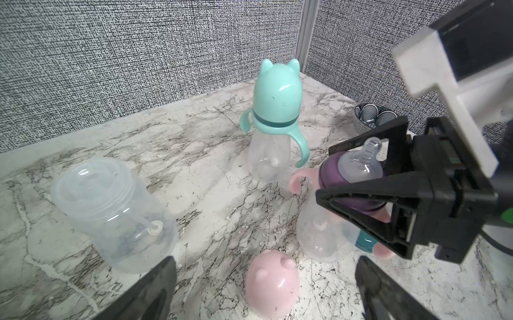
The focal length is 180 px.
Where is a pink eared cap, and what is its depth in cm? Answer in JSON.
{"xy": [270, 279], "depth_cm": 18.8}
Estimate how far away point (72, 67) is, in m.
0.35
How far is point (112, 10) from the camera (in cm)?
35.2
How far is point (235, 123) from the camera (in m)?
0.43
